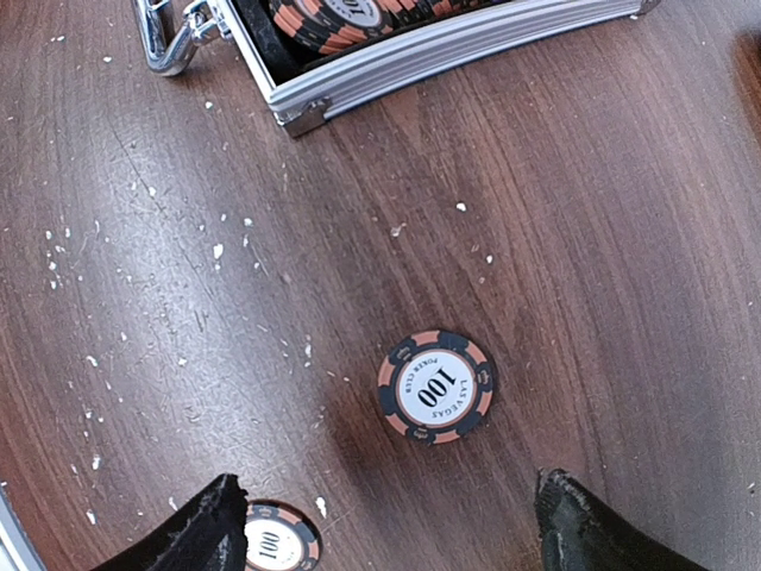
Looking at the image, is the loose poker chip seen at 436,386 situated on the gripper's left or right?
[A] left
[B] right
B
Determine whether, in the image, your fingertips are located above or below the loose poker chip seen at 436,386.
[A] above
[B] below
B
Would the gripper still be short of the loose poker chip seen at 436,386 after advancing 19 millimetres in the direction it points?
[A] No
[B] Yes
B
